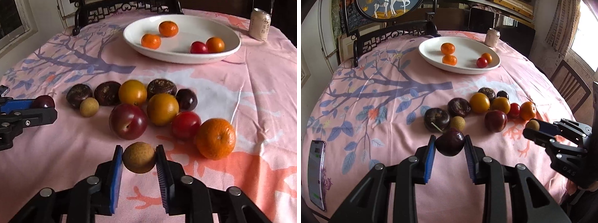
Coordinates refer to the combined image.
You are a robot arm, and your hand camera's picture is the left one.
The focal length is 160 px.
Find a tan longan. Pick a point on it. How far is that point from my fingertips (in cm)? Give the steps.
Where the fingertips would meet: pixel (141, 153), depth ≈ 12.9 cm
Tan longan: pixel (139, 157), depth ≈ 10.6 cm
Forward = object depth - fingertip depth = 10.6 - 12.9 = -2.3 cm
Right of the fingertips ≈ -0.2 cm
Down from the fingertips ≈ -0.4 cm
Straight-line distance = √(forward² + right² + down²) = √((-2.3)² + (-0.2)² + (-0.4)²) = 2.3 cm
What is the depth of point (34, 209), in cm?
5.0
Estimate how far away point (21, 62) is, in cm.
39.8
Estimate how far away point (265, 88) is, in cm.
20.2
